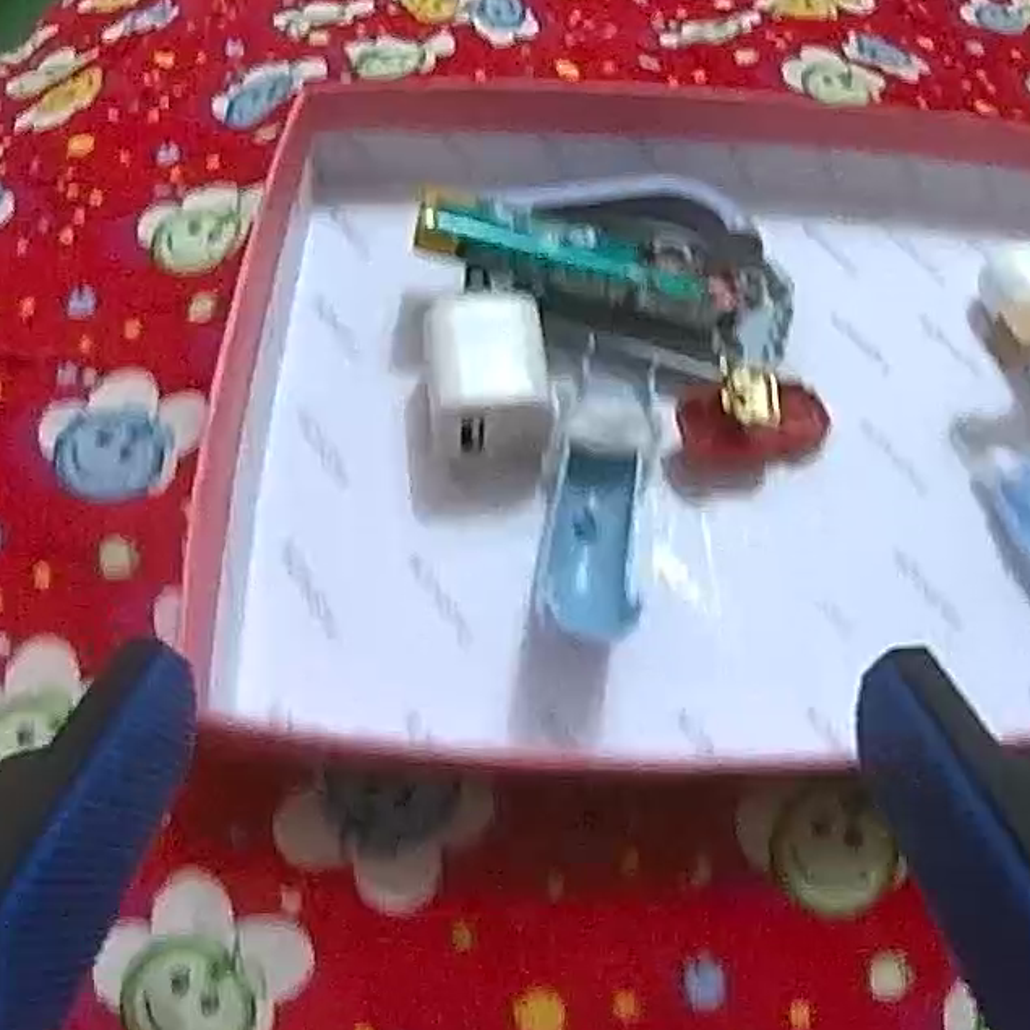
Find the true width of the white charger cube at 484,338.

around 25 mm

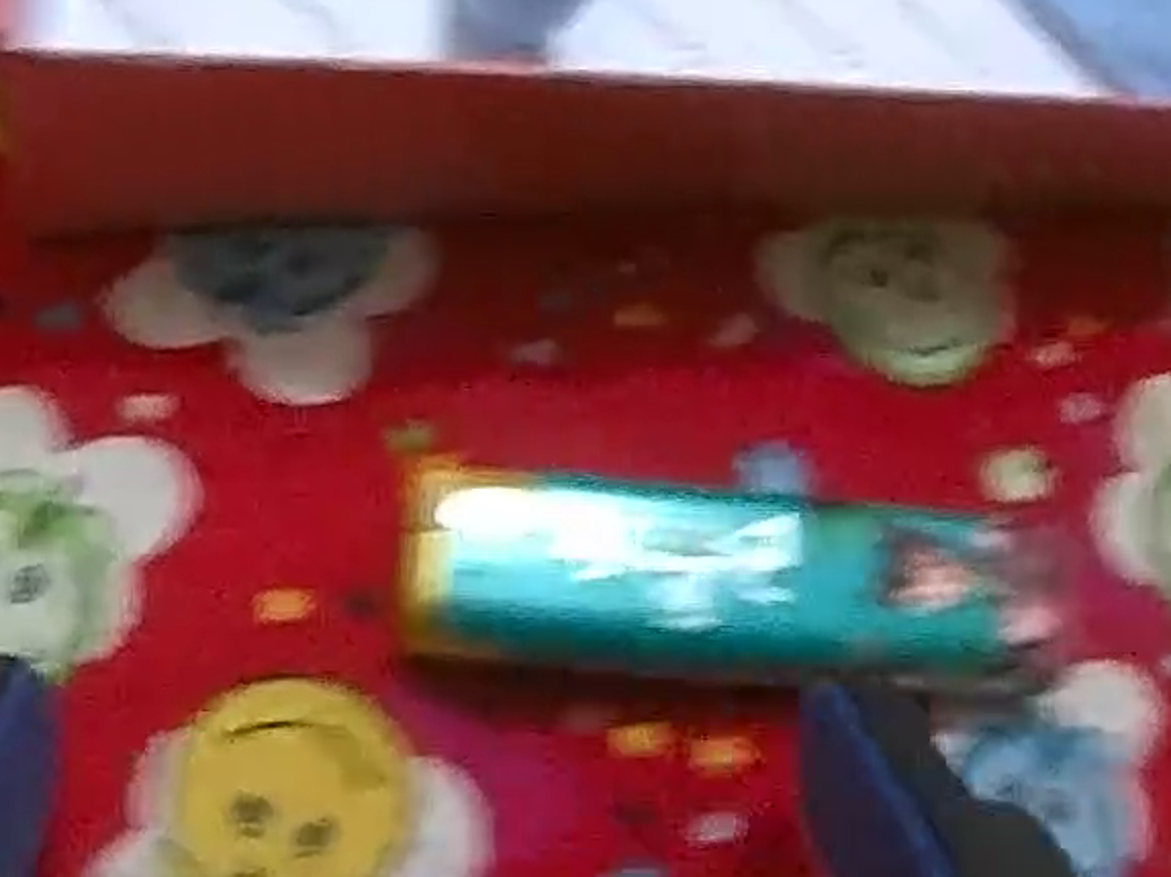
Find the true width of the teal lighter.

around 20 mm

